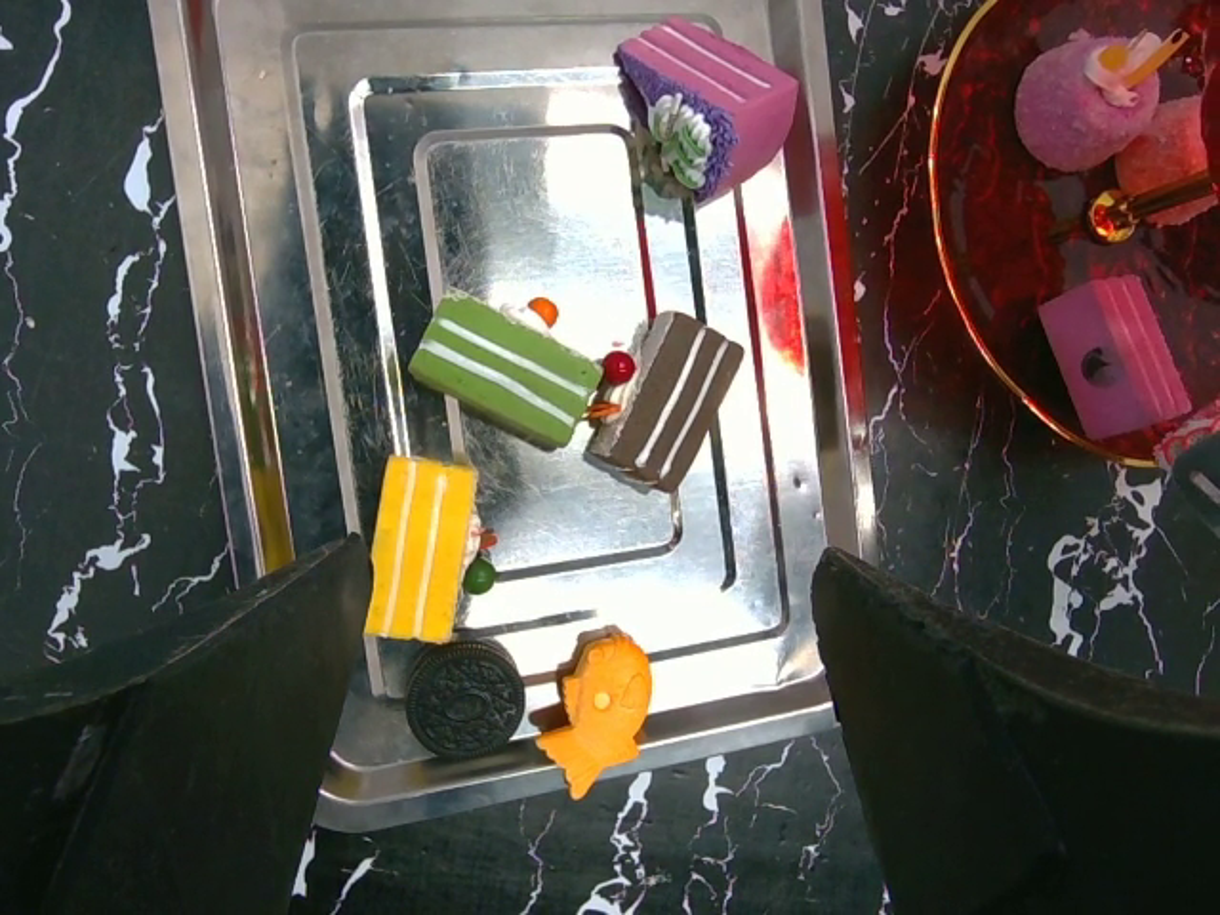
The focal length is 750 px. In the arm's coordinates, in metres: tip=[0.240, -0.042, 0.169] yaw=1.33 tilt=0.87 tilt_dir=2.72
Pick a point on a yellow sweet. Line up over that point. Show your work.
Yellow sweet: at (426, 509)
Going straight down, the gripper lands at: (510, 503)
Gap right in the picture ≈ -0.033 m
Gap up in the picture ≈ 0.000 m
Picture right, in the arm's axes = (cos(yaw), sin(yaw)) = (cos(1.33), sin(1.33)) = (0.238, 0.971)
Picture up, in the arm's axes = (-sin(yaw), cos(yaw)) = (-0.971, 0.238)
Move = gap right × picture right + gap up × picture up = -0.033 × (0.238, 0.971) + 0.000 × (-0.971, 0.238) = (-0.008, -0.032) m
New position = tip + move = (0.240, -0.042) + (-0.008, -0.032) = (0.232, -0.074) m
Distance to move = √((-0.008)² + (-0.032)²) = 0.033 m
Lined up before moving (within 0.02 m)? 0.033 ≥ 0.02, so no
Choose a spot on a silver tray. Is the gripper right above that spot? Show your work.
Silver tray: at (387, 153)
Going straight down, the gripper lands at: (510, 503)
Gap right in the picture ≈ -0.049 m
Gap up in the picture ≈ 0.135 m
Picture right, in the arm's axes = (cos(yaw), sin(yaw)) = (cos(1.33), sin(1.33)) = (0.238, 0.971)
Picture up, in the arm's axes = (-sin(yaw), cos(yaw)) = (-0.971, 0.238)
Move = gap right × picture right + gap up × picture up = -0.049 × (0.238, 0.971) + 0.135 × (-0.971, 0.238) = (-0.143, -0.015) m
New position = tip + move = (0.240, -0.042) + (-0.143, -0.015) = (0.097, -0.057) m
Distance to move = √((-0.143)² + (-0.015)²) = 0.144 m
Lined up (within 0.02 m)? 0.144 ≥ 0.02, so no
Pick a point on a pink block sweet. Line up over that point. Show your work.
Pink block sweet: at (1102, 332)
Going straight down, the gripper lands at: (510, 503)
Gap right in the picture ≈ 0.245 m
Gap up in the picture ≈ 0.072 m
Picture right, in the arm's axes = (cos(yaw), sin(yaw)) = (cos(1.33), sin(1.33)) = (0.238, 0.971)
Picture up, in the arm's axes = (-sin(yaw), cos(yaw)) = (-0.971, 0.238)
Move = gap right × picture right + gap up × picture up = 0.245 × (0.238, 0.971) + 0.072 × (-0.971, 0.238) = (-0.012, 0.255) m
New position = tip + move = (0.240, -0.042) + (-0.012, 0.255) = (0.228, 0.213) m
Distance to move = √((-0.012)² + 0.255²) = 0.255 m
Lined up before moving (within 0.02 m)? 0.255 ≥ 0.02, so no
